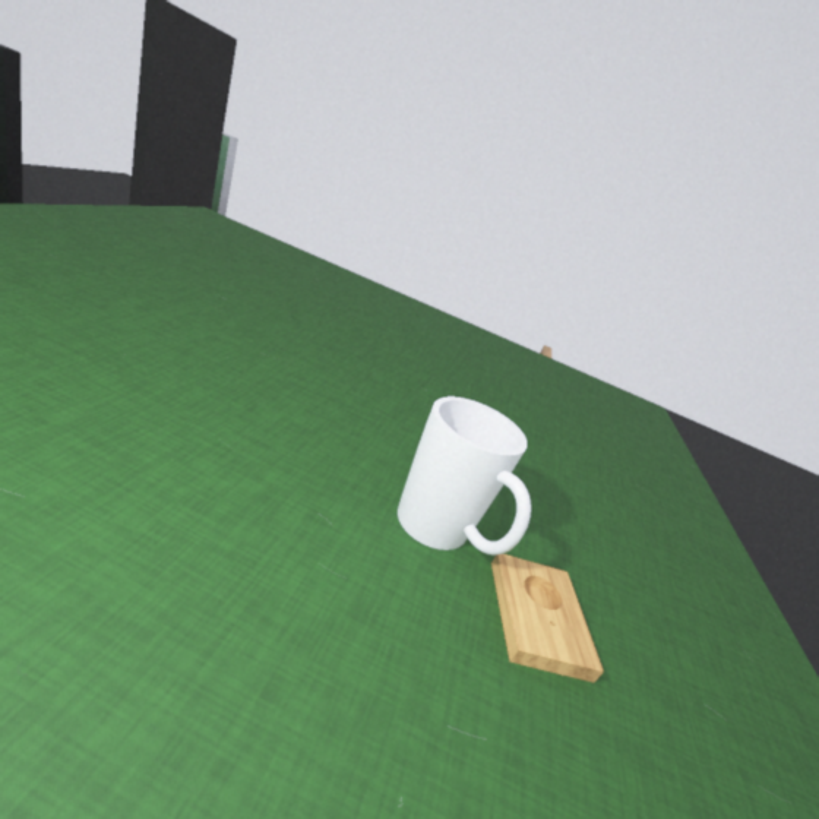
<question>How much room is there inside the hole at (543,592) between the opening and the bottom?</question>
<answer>0.012 meters.</answer>
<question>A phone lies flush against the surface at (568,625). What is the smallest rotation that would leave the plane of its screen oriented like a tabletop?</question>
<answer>0 degrees.</answer>
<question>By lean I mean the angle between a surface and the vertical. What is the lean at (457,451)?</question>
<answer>2 degrees.</answer>
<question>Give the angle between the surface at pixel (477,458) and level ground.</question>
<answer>88 degrees.</answer>
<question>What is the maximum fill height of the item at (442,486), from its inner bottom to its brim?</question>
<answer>0.103 meters.</answer>
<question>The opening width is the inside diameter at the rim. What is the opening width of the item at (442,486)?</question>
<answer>0.073 meters.</answer>
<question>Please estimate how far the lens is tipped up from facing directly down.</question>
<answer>64 degrees.</answer>
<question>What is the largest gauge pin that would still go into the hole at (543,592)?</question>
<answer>0.033 meters.</answer>
